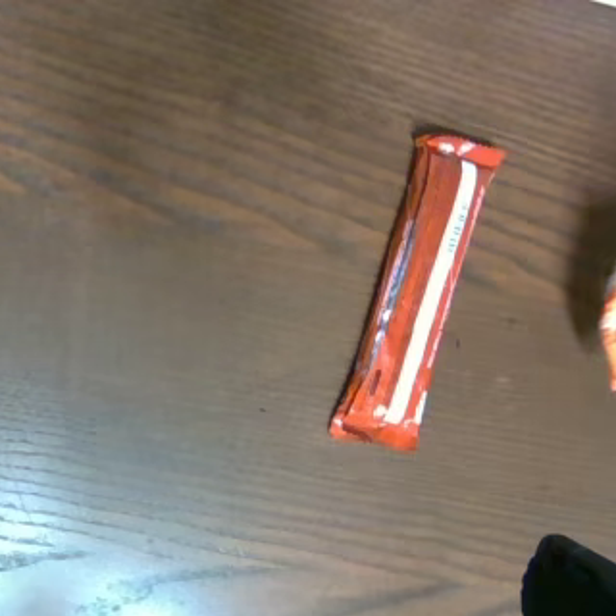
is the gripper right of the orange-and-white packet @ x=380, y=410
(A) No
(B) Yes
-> A
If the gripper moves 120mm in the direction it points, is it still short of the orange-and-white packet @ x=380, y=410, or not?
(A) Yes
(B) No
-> A
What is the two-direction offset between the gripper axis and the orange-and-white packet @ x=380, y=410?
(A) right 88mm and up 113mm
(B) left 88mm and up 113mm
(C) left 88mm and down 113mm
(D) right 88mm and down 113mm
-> D
